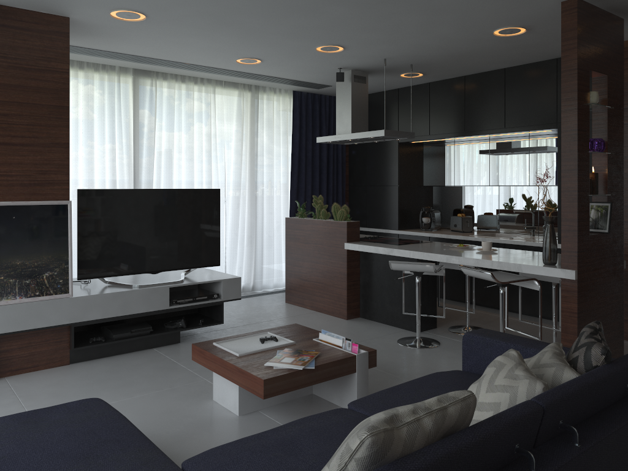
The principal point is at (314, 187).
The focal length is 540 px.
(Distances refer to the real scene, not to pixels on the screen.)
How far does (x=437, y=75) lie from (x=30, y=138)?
4.16 meters

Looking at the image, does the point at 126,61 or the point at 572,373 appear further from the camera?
the point at 126,61

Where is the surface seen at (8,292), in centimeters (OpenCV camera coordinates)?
(-208, 72, 370)

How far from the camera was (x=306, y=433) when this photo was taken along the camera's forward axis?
2178 mm

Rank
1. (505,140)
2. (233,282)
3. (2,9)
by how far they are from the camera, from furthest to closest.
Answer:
1. (505,140)
2. (233,282)
3. (2,9)

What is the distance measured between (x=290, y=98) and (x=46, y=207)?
12.4 ft

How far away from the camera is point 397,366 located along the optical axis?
155 inches

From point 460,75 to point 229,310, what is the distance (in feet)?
11.9

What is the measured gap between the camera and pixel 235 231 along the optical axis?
6520 mm

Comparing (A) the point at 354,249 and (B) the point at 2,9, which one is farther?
(A) the point at 354,249

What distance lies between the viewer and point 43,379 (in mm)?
3678

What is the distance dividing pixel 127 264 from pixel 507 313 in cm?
307

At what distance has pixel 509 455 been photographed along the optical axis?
1.67 m

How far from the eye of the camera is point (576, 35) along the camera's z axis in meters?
3.56

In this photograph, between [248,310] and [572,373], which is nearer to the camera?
[572,373]

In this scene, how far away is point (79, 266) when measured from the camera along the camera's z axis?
13.7 ft

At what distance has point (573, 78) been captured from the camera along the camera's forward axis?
357cm

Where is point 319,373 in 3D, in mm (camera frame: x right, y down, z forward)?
(32, 1009, 2938)

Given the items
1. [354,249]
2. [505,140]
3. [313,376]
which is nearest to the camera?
[313,376]

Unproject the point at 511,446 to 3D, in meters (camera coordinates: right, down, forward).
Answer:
(0.60, 0.79, 1.66)

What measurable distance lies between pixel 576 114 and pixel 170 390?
10.5ft

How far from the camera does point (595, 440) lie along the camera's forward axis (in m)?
1.85

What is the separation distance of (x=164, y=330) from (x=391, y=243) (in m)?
2.19
